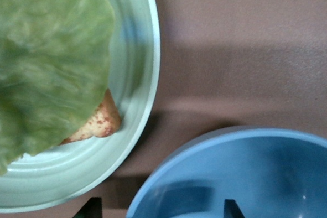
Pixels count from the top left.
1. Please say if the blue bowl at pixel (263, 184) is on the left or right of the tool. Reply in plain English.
Right, that's it.
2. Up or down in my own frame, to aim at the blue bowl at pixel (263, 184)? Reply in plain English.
Shift up.
